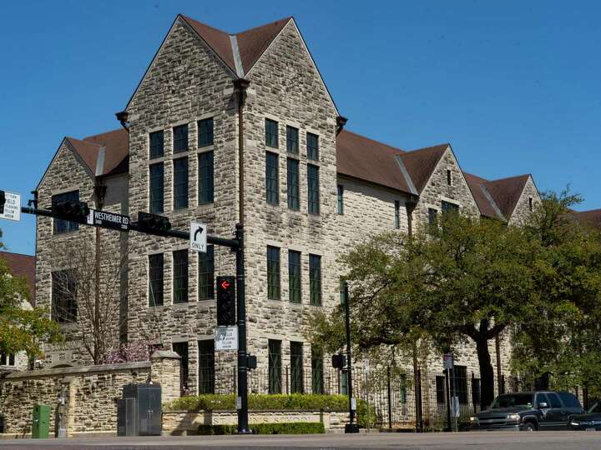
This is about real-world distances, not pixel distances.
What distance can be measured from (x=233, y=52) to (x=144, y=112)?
4.60 m

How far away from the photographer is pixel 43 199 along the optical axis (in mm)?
47065

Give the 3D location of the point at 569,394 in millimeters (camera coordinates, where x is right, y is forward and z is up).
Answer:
(9293, 34422, -5866)

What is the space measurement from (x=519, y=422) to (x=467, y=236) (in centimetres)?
887

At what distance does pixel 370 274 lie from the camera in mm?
38597

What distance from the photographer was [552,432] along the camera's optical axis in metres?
26.2

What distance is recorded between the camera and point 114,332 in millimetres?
42746

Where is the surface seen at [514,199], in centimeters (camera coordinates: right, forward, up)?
(1258, 5853, 150)

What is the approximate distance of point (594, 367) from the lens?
129ft

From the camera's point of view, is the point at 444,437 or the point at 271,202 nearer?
the point at 444,437

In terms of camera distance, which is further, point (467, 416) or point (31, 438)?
point (467, 416)

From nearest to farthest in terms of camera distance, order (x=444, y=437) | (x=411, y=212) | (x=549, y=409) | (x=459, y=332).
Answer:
(x=444, y=437) < (x=549, y=409) < (x=459, y=332) < (x=411, y=212)

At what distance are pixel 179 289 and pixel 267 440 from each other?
743 inches

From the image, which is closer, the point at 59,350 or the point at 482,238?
the point at 482,238

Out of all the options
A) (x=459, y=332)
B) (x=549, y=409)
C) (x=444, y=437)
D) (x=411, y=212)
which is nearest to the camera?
(x=444, y=437)

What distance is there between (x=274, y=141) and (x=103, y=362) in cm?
1188

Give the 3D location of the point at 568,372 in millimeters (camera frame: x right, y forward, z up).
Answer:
(10518, 39199, -5826)

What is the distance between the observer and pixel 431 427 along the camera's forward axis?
40.6 metres

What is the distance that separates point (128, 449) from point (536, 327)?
24148mm

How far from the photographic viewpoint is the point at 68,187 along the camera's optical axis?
4628 cm

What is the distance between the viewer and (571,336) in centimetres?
4074

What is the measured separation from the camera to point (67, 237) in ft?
151

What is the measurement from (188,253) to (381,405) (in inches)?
436
